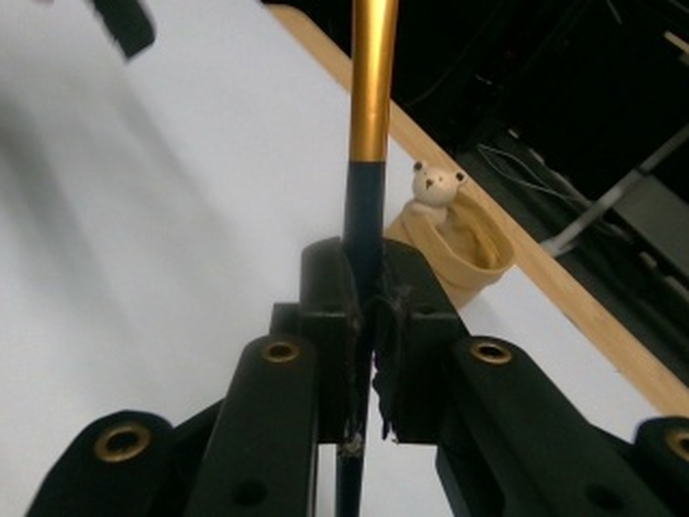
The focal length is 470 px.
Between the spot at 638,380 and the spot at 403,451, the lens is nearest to the spot at 403,451.
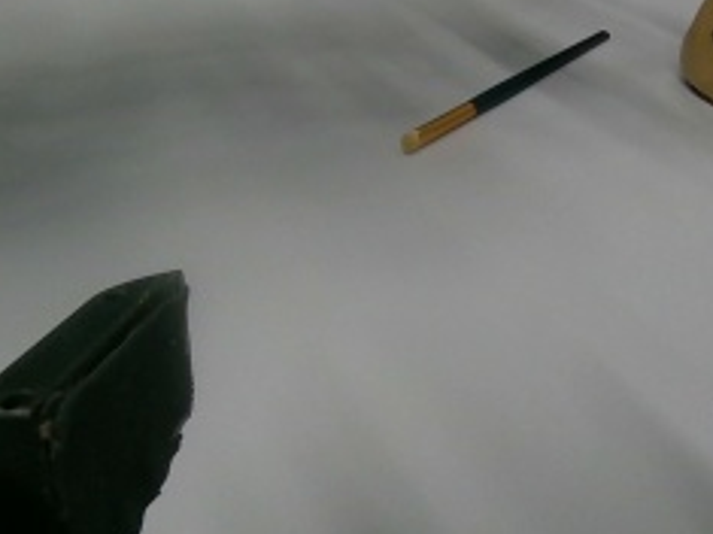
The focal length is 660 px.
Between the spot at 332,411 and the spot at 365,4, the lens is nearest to the spot at 332,411.
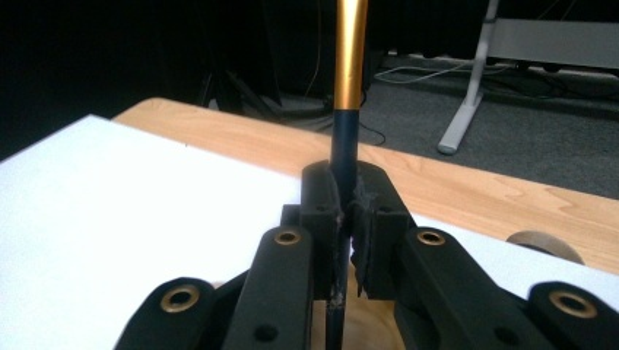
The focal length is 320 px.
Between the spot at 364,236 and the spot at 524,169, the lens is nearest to the spot at 364,236.
